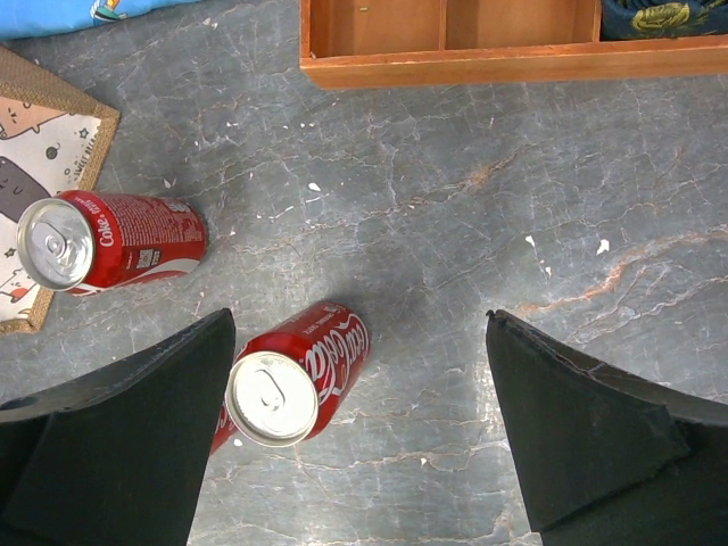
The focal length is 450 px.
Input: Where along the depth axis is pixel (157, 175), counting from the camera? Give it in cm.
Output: 36.3cm
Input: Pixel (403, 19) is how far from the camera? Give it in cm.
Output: 30.2cm
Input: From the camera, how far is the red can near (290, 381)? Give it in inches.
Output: 9.2in
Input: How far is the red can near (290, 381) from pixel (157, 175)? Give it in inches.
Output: 9.0in
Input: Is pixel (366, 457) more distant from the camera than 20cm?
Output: Yes
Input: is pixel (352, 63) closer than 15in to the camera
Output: Yes
